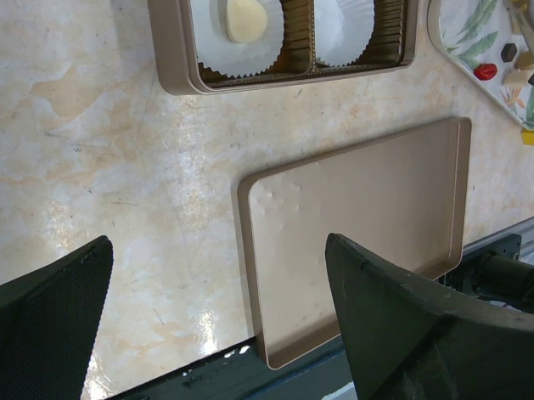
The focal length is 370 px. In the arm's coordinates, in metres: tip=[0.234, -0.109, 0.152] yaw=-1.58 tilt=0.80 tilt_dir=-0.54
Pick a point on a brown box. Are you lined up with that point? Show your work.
Brown box: pixel (187, 77)
Going straight down, the gripper lands at: (130, 188)
Offset right in the picture ~ 0.024 m
Offset up in the picture ~ 0.074 m
Picture right, in the arm's axes = (cos(yaw), sin(yaw)) = (cos(-1.58), sin(-1.58)) = (-0.009, -1.000)
Picture up, in the arm's axes = (-sin(yaw), cos(yaw)) = (1.000, -0.009)
Move = offset right * picture right + offset up * picture up = 0.024 * (-0.009, -1.000) + 0.074 * (1.000, -0.009) = (0.074, -0.025) m
New position = tip + move = (0.234, -0.109) + (0.074, -0.025) = (0.308, -0.134) m
Distance to move = sqrt(0.074**2 + (-0.025)**2) = 0.078 m
Lined up (within 0.02 m)? 0.078 >= 0.02, so no
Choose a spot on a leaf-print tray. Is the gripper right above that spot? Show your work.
Leaf-print tray: pixel (469, 18)
Going straight down, the gripper lands at: (130, 188)
Offset right in the picture ~ 0.377 m
Offset up in the picture ~ 0.163 m
Picture right, in the arm's axes = (cos(yaw), sin(yaw)) = (cos(-1.58), sin(-1.58)) = (-0.009, -1.000)
Picture up, in the arm's axes = (-sin(yaw), cos(yaw)) = (1.000, -0.009)
Move = offset right * picture right + offset up * picture up = 0.377 * (-0.009, -1.000) + 0.163 * (1.000, -0.009) = (0.160, -0.378) m
New position = tip + move = (0.234, -0.109) + (0.160, -0.378) = (0.394, -0.487) m
Distance to move = sqrt(0.160**2 + (-0.378)**2) = 0.410 m
Lined up (within 0.02 m)? 0.410 >= 0.02, so no
